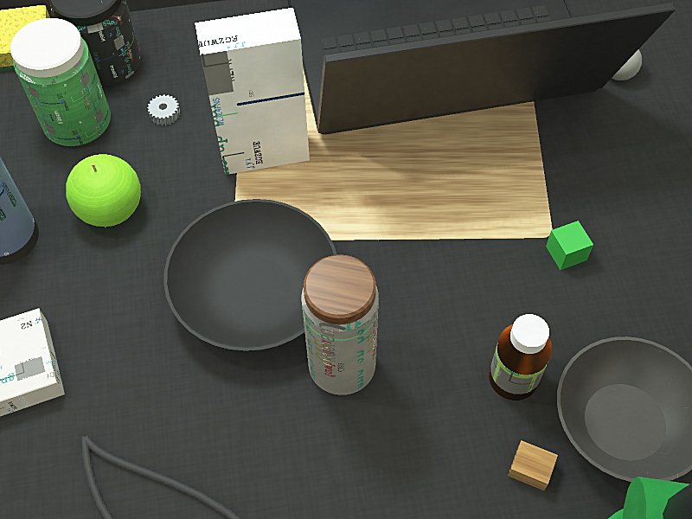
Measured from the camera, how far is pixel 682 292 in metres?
0.877

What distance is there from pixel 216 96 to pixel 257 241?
147mm

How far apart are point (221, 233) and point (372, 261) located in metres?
0.150

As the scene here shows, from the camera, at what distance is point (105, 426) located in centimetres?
81.3

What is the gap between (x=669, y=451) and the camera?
0.787m

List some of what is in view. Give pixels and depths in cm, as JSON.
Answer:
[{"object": "jar", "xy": [60, 81], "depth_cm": 88.6}, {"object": "laptop", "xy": [456, 59], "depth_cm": 82.9}]

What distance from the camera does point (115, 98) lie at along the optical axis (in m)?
1.008

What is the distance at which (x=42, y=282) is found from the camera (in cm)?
88.9

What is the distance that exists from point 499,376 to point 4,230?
47.6cm

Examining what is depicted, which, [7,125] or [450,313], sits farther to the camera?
[7,125]

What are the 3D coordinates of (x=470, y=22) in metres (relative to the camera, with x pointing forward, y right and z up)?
(1.043, 0.142, 0.271)

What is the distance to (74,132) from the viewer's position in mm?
949

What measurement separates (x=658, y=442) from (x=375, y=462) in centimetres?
24.7

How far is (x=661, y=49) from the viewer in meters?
1.037

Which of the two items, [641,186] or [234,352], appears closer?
[234,352]

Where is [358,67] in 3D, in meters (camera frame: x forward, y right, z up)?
(0.805, 0.011, 0.168)

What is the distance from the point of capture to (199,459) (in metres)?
0.797

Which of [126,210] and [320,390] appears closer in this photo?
[320,390]
